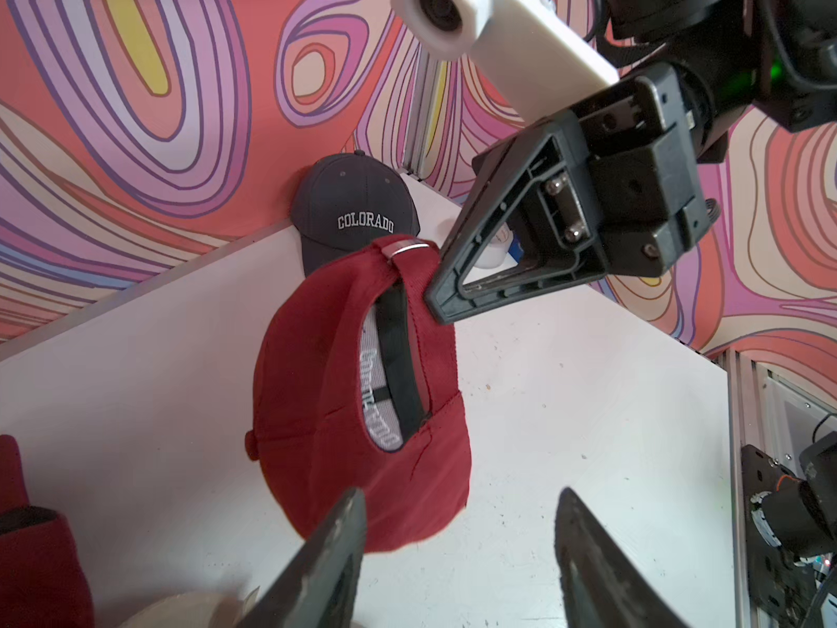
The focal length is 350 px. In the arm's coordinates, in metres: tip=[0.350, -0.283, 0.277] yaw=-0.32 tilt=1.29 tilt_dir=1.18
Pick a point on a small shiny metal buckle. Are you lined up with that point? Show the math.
Small shiny metal buckle: at (405, 246)
Spot straight below the gripper: below the picture
Error right in the picture ≈ -0.025 m
Error up in the picture ≈ 0.096 m
Picture right, in the arm's axes = (cos(yaw), sin(yaw)) = (cos(-0.32), sin(-0.32)) = (0.949, -0.315)
Picture up, in the arm's axes = (-sin(yaw), cos(yaw)) = (0.315, 0.949)
Move = error right × picture right + error up × picture up = -0.025 × (0.949, -0.315) + 0.096 × (0.315, 0.949) = (0.007, 0.099) m
Goal = tip + move = (0.350, -0.283) + (0.007, 0.099) = (0.357, -0.184) m
Distance to move = √(0.007² + 0.099²) = 0.099 m
Lined up (within 0.02 m)? 0.099 ≥ 0.02, so no
